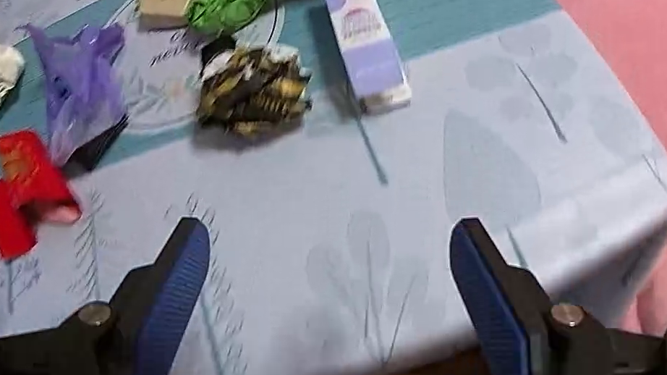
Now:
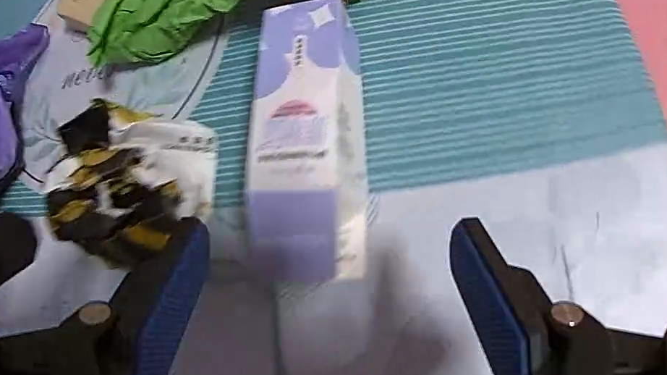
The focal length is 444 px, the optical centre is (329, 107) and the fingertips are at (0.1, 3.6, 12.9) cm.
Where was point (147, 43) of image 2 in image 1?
[233, 13]
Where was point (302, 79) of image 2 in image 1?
[354, 0]
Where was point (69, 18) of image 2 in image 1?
[152, 16]
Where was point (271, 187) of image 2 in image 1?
[355, 45]
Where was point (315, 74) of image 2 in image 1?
out of view
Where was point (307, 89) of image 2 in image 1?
[359, 3]
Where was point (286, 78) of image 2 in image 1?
[345, 1]
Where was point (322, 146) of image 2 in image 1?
[378, 22]
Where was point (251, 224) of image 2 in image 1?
[347, 67]
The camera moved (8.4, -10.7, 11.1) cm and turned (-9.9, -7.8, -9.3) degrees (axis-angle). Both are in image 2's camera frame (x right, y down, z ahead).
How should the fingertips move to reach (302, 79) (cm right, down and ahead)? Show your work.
Same point in image 1: (354, 0)
Lens distortion: small
Corrected for the turn = (354, 0) rotated by (9.9, 7.8, 9.3) degrees = (444, -77)
Disparity in y = -77 - 79 = -156 px
Pixels from centre = -77 - 107 = -184 px
Depth = (focal length · move down - pixels from centre · move ahead) / disparity = (444 · (-10.7) - (-184) · 11.1) / (-156) = (-4750.8 - (-2042.4)) / (-156) = -2708.4 / (-156) = 17.4 cm
Right of the camera = (x - centre x) · depth / focal length = (302 - 329) · 17.4 / 444 = -1.1 cm
Down from the camera = (y - centre y) · depth / focal length = (79 - 107) · 17.4 / 444 = -1.1 cm
Offset = (right, down, depth) - fingertips = (-1.1, -1.1, 17.4) - (0.1, 3.6, 12.9) = (-1.2, -4.7, 4.5) cm
Would closing now pinch that exact spot? no
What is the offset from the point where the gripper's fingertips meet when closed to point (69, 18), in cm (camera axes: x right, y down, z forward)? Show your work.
Same point in image 1: (152, 16)
Lens distortion: too large to triangulate
Estimated depth ≈ 25.2 cm
Right of the camera ≈ -17.1 cm
Down from the camera ≈ -5.8 cm
Offset = (right, down, depth) - fingertips = (-17.1, -5.8, 25.2) - (0.1, 3.6, 12.9) = (-17.2, -9.4, 12.3) cm
Would closing now pinch that exact spot? no
